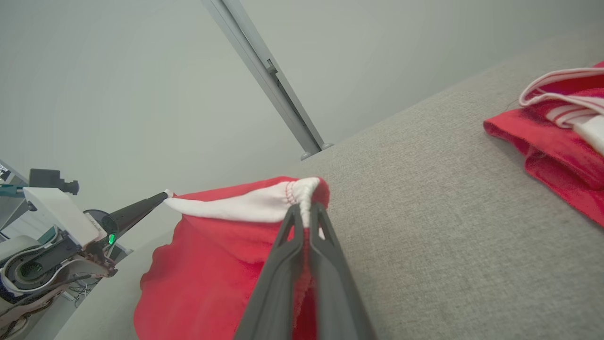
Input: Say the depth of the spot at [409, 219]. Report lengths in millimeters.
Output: Its depth is about 170 mm.
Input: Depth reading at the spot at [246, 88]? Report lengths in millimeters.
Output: 626 mm or so.
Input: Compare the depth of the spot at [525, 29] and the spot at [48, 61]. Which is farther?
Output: The spot at [48, 61].
